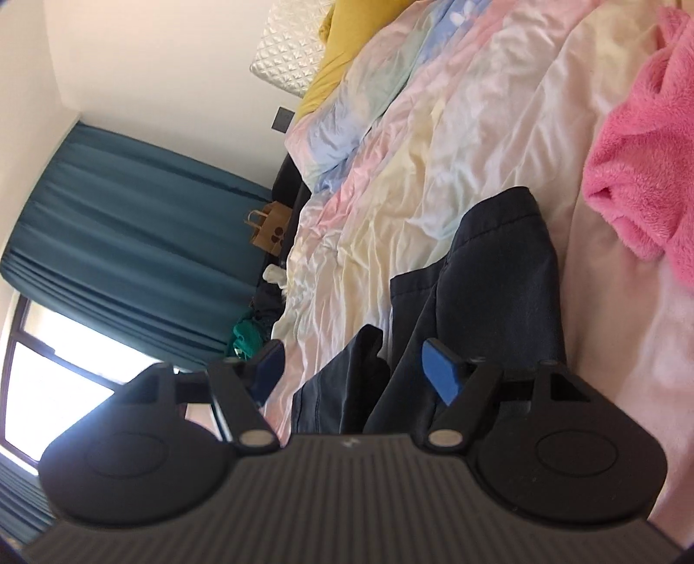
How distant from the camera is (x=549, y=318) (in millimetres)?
164

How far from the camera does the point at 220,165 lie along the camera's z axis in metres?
2.000

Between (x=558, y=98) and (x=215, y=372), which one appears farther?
(x=558, y=98)

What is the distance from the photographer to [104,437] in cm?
4.5

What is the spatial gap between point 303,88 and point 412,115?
890 millimetres

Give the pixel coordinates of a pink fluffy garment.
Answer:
[642,143]

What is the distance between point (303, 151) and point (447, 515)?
1103 mm

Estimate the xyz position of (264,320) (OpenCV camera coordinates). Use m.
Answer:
(-0.419, 0.243, 1.476)

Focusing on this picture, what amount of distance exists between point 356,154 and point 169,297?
1.463 meters

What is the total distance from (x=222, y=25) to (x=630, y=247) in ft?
5.053

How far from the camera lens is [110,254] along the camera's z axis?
1571mm

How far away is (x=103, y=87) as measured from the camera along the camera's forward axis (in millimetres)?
1313

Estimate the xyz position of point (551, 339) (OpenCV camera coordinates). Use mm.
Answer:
(115, 40, 159)

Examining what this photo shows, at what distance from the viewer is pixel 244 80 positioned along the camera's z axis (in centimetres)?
131.4

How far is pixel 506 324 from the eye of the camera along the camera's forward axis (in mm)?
201

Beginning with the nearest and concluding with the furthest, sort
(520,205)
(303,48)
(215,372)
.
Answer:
(215,372)
(520,205)
(303,48)

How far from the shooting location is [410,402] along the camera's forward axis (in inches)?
10.16

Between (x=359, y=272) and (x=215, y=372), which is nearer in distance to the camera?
(x=215, y=372)
